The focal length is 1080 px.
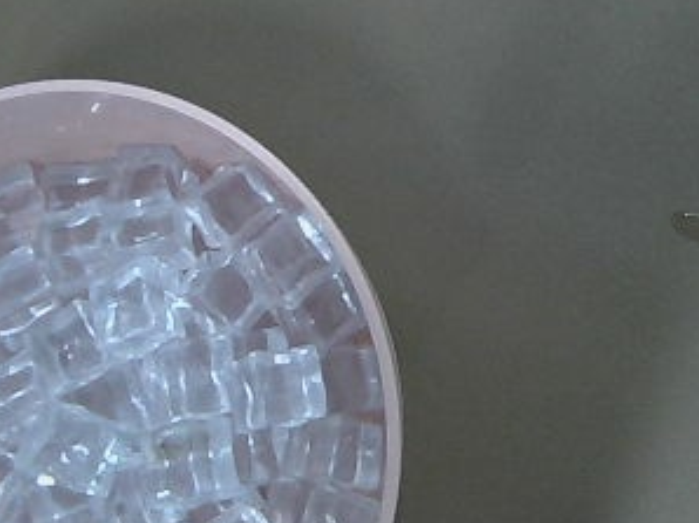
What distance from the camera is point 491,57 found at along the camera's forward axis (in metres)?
0.381

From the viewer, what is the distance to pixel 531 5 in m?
0.377

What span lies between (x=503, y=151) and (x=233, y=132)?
11.4 centimetres

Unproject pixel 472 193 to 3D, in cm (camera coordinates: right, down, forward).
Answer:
(4.4, -2.4, 38.2)

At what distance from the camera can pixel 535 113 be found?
0.376 m

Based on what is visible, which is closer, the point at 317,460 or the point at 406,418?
the point at 317,460

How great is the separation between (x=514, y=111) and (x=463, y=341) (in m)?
0.083

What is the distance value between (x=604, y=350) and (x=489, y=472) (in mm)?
58

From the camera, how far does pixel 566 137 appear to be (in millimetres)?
374

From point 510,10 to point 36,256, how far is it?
18.2cm

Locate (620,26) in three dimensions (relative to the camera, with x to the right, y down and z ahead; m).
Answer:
(0.095, -0.082, 0.369)

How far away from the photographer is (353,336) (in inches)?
13.44

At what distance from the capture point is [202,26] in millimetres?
411

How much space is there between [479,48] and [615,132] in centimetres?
5.7

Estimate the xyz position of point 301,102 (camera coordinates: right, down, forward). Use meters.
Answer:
(-0.018, -0.059, 0.400)

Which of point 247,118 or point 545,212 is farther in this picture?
point 247,118

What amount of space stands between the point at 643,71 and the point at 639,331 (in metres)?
0.090

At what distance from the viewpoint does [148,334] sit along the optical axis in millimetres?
348

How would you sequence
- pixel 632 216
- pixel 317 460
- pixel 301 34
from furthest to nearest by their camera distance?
pixel 301 34
pixel 632 216
pixel 317 460

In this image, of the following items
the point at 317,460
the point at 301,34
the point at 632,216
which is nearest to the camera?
the point at 317,460

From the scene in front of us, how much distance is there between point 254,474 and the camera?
1.139 feet

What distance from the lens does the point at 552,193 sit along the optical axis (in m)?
0.375
